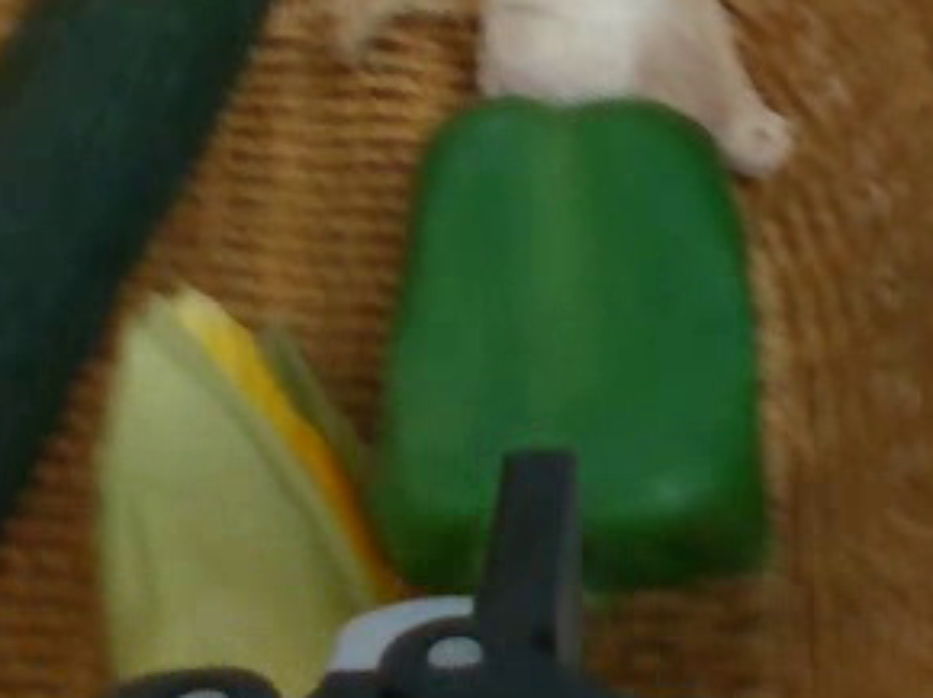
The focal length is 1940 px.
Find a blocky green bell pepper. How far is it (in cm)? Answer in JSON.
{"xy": [574, 336], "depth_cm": 28.8}
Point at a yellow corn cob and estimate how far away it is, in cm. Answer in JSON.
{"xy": [210, 500], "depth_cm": 30.1}
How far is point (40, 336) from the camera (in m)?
0.328
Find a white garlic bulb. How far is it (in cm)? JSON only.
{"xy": [596, 24], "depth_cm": 32.2}
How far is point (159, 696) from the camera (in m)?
0.131
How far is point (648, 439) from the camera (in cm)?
28.4
